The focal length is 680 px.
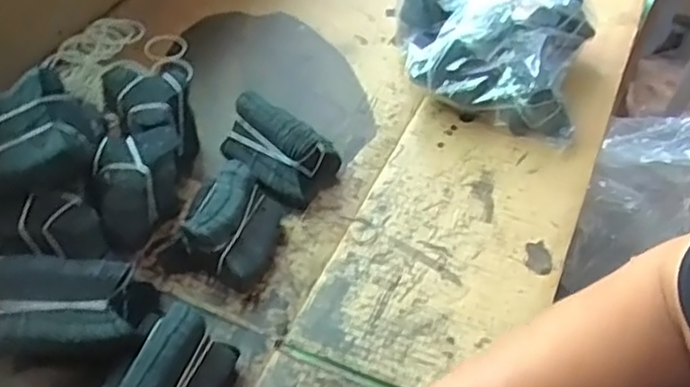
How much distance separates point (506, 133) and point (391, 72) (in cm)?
15.5

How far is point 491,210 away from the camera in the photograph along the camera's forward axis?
634 mm

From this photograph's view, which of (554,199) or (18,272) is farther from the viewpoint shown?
(554,199)

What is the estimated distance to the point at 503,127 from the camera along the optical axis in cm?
70.3

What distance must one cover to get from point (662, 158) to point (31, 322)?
60.4cm

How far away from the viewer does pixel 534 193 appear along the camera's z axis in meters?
0.645

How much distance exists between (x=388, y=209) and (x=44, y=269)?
0.951ft

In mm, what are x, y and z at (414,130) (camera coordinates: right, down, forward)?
(75, -67, 722)

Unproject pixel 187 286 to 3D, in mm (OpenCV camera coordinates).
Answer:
(-130, 78, 582)

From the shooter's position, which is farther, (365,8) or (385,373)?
(365,8)

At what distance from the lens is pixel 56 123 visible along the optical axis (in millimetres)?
507

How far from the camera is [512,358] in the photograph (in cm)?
39.5

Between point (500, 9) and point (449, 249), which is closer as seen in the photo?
point (449, 249)

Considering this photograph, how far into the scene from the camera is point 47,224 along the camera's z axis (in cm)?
52.2

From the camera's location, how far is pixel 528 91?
0.665m

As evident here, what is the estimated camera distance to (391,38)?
31.67 inches

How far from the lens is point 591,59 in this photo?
77.2 centimetres

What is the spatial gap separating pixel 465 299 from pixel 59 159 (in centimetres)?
33.0

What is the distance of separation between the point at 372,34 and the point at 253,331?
1.380 feet

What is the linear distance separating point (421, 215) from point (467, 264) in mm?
70

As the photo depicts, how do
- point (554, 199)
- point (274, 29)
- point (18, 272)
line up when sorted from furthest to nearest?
point (274, 29)
point (554, 199)
point (18, 272)

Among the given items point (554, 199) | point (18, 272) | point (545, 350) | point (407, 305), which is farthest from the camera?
point (554, 199)

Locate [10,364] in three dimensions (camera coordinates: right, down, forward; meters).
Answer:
(-0.243, 0.126, 0.524)
